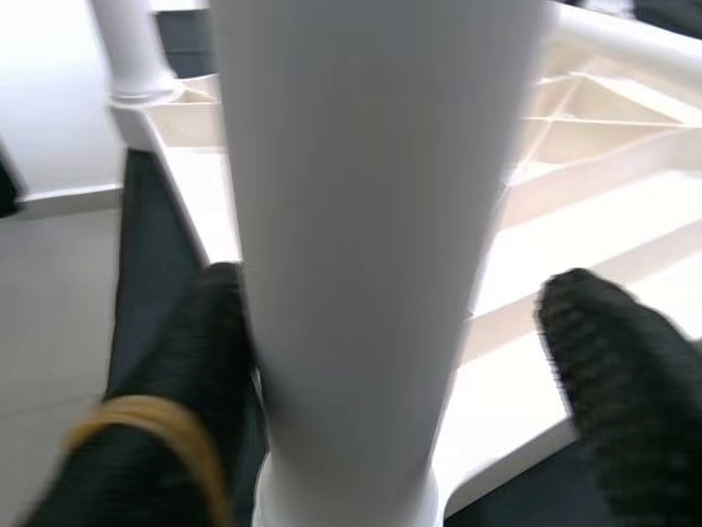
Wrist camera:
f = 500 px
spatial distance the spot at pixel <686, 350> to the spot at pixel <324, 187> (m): 0.053
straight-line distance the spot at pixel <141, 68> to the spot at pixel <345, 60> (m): 0.336
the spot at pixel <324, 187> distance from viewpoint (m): 0.055
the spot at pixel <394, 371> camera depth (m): 0.068
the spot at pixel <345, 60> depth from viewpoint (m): 0.050
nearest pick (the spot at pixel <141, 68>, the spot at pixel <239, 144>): spot at pixel <239, 144>
